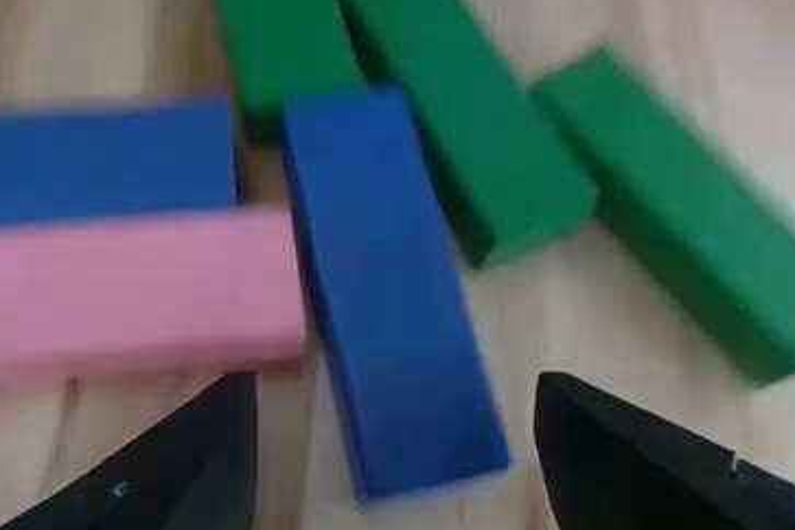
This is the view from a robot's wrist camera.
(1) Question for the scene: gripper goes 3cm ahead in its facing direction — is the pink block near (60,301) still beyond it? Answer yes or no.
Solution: no
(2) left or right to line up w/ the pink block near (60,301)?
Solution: Left, that's it.
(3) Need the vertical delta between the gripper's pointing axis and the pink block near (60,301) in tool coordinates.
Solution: 1.1cm up relative to the gripper axis.
